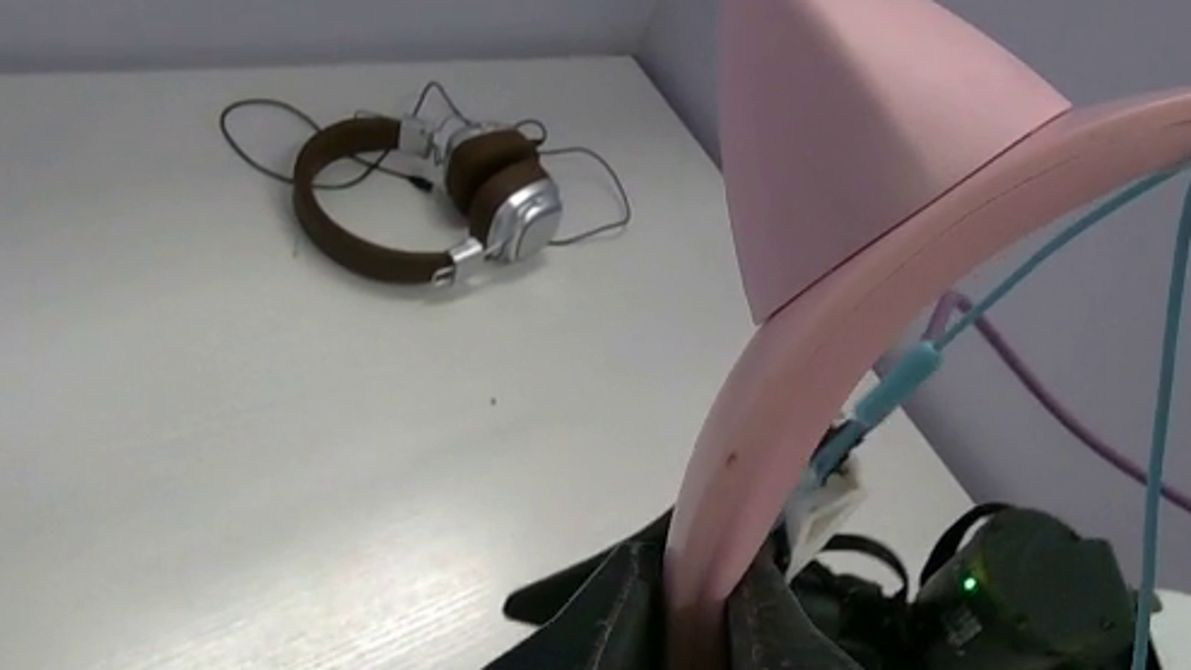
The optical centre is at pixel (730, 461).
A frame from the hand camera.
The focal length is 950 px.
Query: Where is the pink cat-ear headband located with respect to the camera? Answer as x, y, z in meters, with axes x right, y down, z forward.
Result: (0.020, -0.038, 0.114)
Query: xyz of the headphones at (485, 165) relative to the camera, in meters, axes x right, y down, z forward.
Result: (-0.189, -0.230, 0.728)
